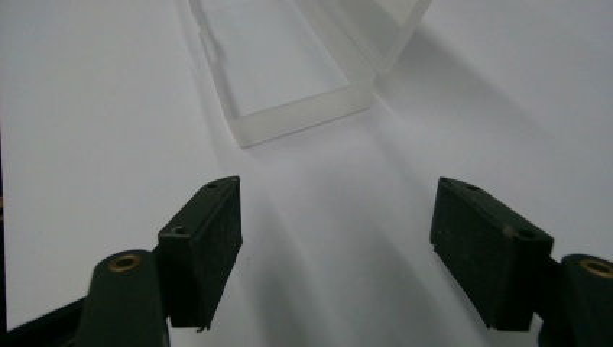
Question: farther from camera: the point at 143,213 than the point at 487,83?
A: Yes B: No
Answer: B

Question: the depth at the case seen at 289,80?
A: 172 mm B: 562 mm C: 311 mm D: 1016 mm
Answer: A

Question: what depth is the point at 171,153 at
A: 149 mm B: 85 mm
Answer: A

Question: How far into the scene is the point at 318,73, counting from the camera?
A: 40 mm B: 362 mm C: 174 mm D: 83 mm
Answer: C

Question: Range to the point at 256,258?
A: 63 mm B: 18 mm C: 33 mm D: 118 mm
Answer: D

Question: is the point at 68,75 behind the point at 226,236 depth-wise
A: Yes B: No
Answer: A

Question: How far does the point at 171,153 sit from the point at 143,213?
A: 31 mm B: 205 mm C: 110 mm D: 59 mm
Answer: A

